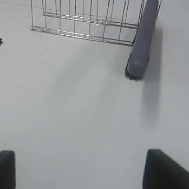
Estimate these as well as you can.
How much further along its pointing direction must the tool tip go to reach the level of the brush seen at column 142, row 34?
Estimated 40.3 cm.
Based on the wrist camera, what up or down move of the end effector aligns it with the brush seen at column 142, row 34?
The brush seen at column 142, row 34 is 0.4 cm up.
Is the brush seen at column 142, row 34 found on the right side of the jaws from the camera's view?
Yes
